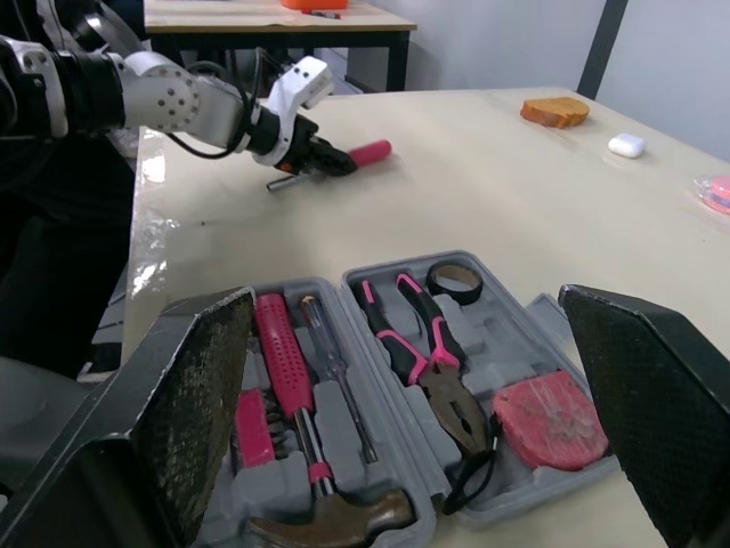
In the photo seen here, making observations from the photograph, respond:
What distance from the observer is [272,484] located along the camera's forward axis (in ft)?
0.73

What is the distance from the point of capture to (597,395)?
0.286ft

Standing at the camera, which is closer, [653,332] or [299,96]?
[653,332]

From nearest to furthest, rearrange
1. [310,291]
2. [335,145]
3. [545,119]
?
1. [310,291]
2. [335,145]
3. [545,119]

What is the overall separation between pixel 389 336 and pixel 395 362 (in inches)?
0.78

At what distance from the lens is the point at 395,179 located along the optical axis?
1.669 ft

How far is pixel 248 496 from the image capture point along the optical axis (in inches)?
8.57

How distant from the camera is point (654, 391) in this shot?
0.07 m

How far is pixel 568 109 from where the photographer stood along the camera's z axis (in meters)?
0.67

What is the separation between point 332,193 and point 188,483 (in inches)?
16.79

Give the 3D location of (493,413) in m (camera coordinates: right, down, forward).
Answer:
(0.076, 0.082, 0.257)

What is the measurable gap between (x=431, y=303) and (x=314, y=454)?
137 mm

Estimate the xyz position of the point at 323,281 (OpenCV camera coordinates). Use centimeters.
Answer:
(-3.0, 0.6, 33.5)

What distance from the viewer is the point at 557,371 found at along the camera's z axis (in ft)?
0.91

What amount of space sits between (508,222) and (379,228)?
134 mm

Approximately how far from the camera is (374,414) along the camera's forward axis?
25.3 centimetres

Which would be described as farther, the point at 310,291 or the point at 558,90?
the point at 558,90

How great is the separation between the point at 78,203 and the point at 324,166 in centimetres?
56.3

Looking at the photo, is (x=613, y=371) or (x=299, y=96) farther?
(x=299, y=96)

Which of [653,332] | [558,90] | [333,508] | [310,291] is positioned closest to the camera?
[653,332]

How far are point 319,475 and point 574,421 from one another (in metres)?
0.14

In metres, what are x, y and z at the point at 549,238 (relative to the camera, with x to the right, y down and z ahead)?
(0.180, -0.034, 0.428)

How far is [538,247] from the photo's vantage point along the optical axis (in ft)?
1.36
